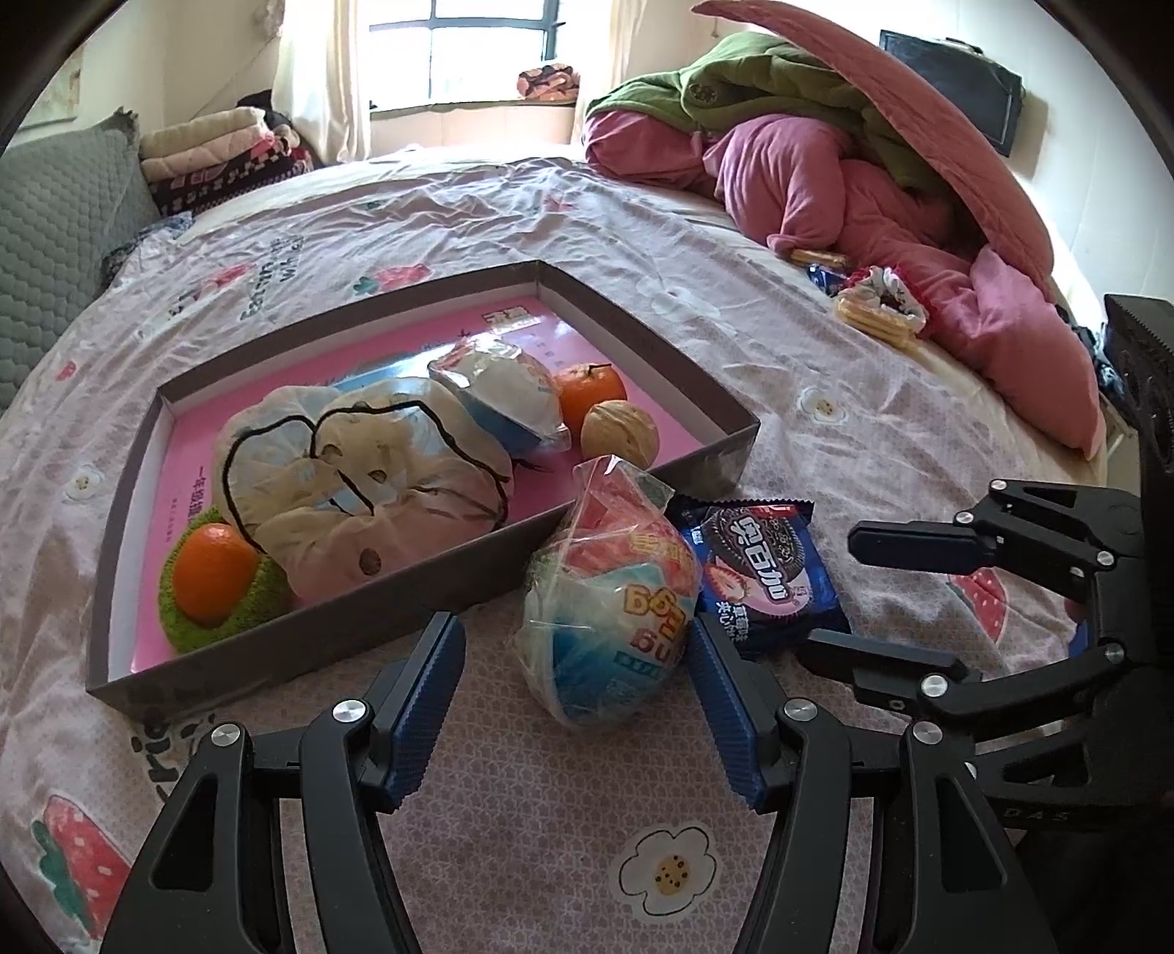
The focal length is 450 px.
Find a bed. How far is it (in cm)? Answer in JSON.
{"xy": [513, 219], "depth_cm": 47.0}
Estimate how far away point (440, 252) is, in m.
0.40
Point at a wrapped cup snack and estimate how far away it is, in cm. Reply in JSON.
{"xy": [616, 595], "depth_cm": 11.1}
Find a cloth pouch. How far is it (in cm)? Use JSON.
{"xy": [366, 470], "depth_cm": 15.5}
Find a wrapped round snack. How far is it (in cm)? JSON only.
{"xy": [499, 388], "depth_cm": 16.5}
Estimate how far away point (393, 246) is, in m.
0.41
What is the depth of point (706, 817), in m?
0.11
